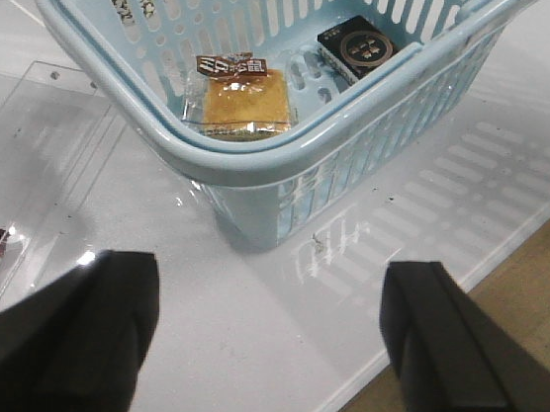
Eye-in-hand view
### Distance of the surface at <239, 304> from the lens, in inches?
That's 15.0 inches.

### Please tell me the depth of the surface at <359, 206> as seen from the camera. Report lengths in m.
0.415 metres or so.

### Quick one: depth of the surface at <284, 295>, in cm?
Somewhere near 38.4 centimetres.

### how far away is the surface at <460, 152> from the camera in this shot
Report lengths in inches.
About 17.1 inches from the camera.

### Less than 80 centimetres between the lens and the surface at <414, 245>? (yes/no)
yes

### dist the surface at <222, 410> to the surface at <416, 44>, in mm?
Straight line: 271 millimetres.

